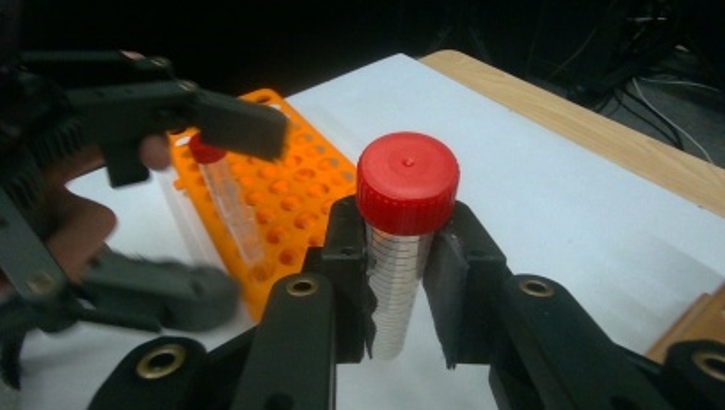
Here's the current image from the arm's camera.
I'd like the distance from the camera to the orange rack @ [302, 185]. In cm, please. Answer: Around 30.4 cm.
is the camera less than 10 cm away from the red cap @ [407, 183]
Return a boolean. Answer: True
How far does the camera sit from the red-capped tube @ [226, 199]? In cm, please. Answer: Around 22.9 cm.
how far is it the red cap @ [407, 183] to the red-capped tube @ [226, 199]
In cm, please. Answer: Around 18.6 cm.
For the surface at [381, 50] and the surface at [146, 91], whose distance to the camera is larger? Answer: The surface at [381, 50].
